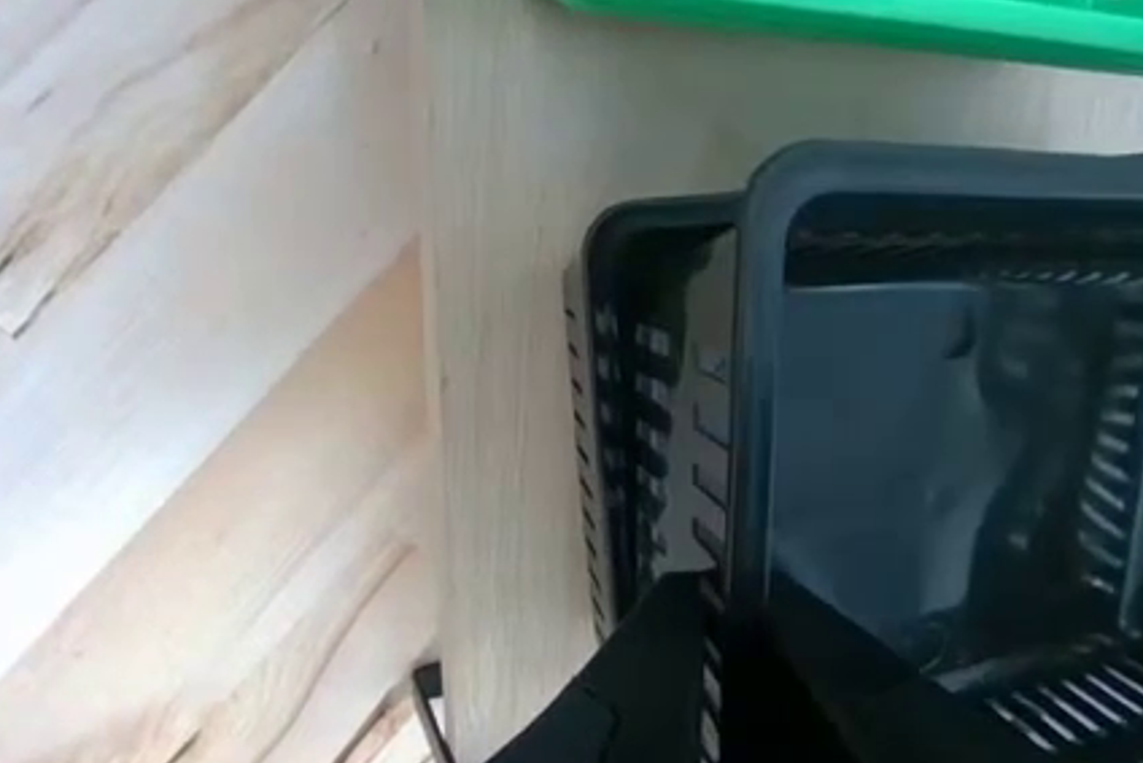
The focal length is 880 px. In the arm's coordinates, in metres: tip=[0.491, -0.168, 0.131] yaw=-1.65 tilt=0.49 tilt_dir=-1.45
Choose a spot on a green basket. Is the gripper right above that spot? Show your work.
Green basket: pixel (1106, 25)
Going straight down, the gripper lands at: (475, 446)
Gap right in the picture ≈ 0.080 m
Gap up in the picture ≈ 0.076 m
Picture right, in the arm's axes = (cos(yaw), sin(yaw)) = (cos(-1.65), sin(-1.65)) = (-0.079, -0.997)
Picture up, in the arm's axes = (-sin(yaw), cos(yaw)) = (0.997, -0.079)
Move = gap right * picture right + gap up * picture up = 0.080 * (-0.079, -0.997) + 0.076 * (0.997, -0.079) = (0.069, -0.086) m
New position = tip + move = (0.491, -0.168) + (0.069, -0.086) = (0.560, -0.254) m
Distance to move = sqrt(0.069^2 + (-0.086)^2) = 0.110 m
Lined up (within 0.02 m)? 0.110 >= 0.02, so no
